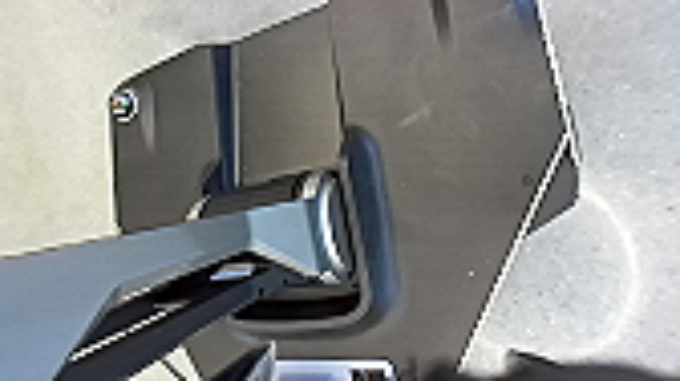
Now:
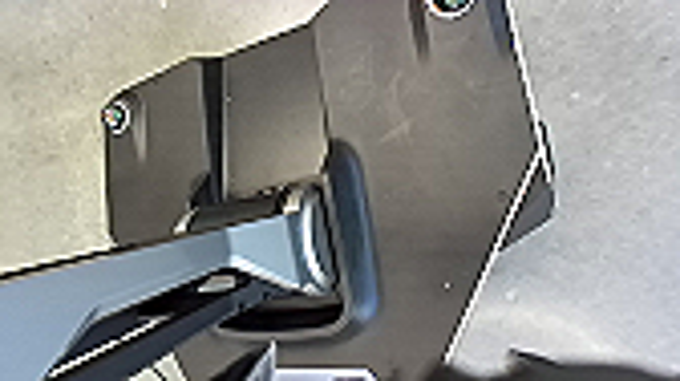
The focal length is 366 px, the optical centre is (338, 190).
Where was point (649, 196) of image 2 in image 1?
out of view
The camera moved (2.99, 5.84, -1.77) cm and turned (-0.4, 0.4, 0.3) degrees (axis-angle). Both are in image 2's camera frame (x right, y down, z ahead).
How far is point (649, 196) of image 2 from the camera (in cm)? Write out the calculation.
Match in image 1: out of view, so can't triangulate
Estimated depth ≈ 55.9 cm
